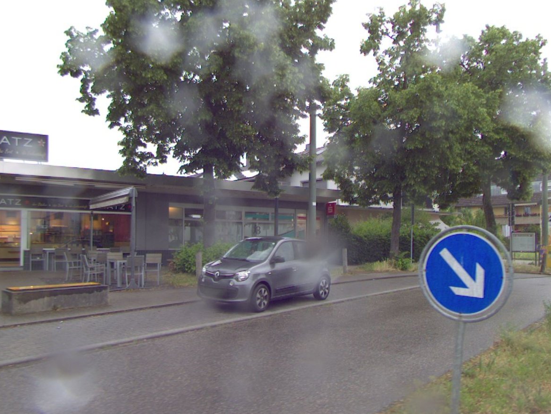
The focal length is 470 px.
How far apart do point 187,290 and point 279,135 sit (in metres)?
7.52

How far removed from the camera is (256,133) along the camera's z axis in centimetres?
1730

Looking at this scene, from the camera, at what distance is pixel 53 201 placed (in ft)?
60.6

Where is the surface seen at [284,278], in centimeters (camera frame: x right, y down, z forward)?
(20, 156, 1054)

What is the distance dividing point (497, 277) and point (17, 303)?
821 cm

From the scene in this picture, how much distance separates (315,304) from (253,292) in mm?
1816

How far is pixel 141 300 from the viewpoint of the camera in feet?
32.5

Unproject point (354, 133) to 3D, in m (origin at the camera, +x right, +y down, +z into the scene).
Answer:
(3.84, -3.44, 23.43)

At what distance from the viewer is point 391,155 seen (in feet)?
66.3

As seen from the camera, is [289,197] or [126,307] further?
[289,197]

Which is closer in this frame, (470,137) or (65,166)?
(65,166)

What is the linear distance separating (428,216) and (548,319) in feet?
105

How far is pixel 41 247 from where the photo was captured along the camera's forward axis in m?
17.9

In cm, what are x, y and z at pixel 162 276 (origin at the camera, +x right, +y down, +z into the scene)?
(-359, 212, 1448)

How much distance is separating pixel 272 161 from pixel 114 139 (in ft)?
20.0

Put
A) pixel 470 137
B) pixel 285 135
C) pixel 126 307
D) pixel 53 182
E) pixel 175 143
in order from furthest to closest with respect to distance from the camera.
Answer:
pixel 470 137 > pixel 53 182 > pixel 285 135 > pixel 175 143 > pixel 126 307

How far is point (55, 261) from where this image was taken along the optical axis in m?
18.3

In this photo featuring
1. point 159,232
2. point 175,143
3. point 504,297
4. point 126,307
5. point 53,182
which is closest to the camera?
point 504,297

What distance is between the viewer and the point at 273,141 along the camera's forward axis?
56.0ft

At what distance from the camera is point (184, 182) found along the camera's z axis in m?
20.2

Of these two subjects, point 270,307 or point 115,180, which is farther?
point 115,180

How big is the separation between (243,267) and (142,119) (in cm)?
926

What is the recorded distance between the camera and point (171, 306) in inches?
382
